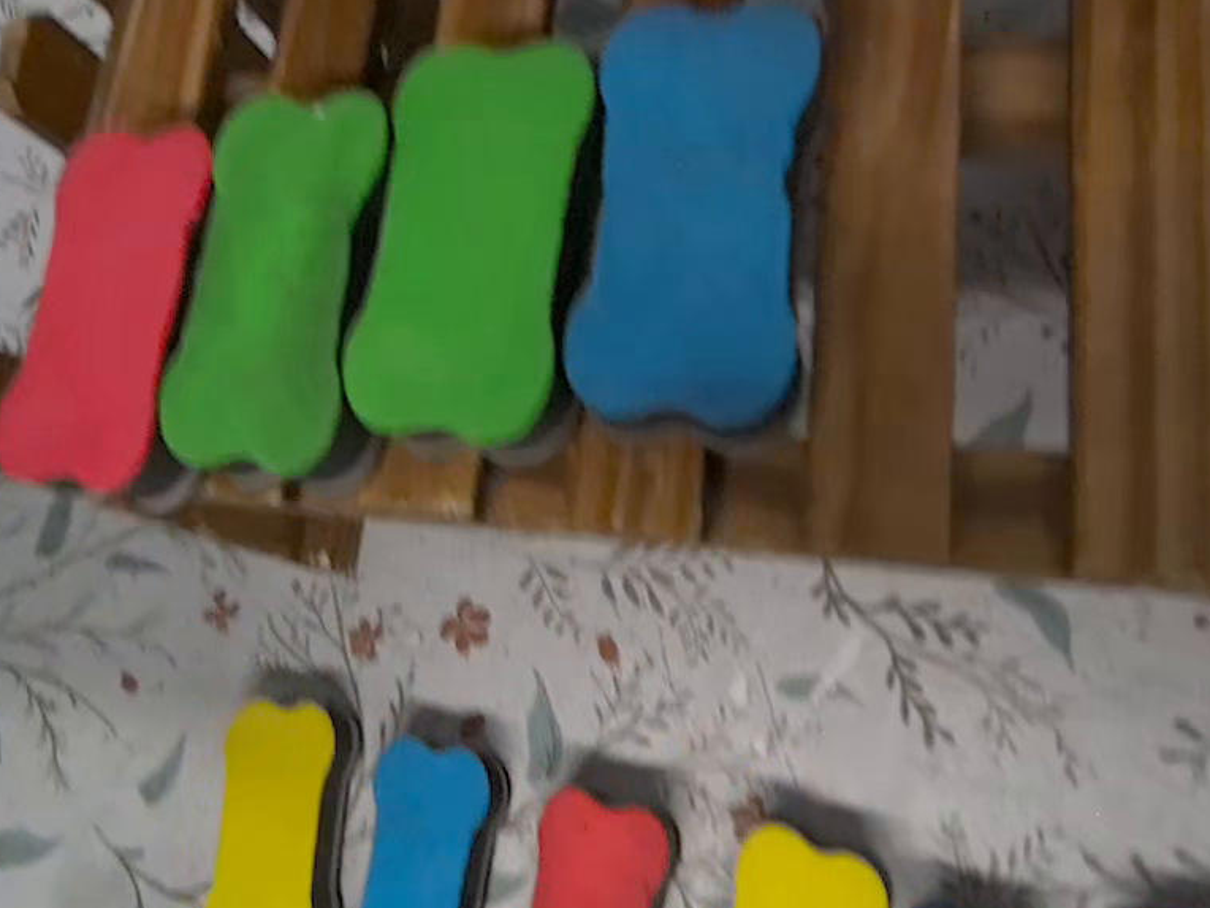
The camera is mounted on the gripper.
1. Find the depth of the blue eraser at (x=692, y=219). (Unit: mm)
179 mm.
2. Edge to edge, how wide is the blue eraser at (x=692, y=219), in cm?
3.3 cm.
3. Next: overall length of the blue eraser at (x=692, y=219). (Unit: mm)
69 mm.
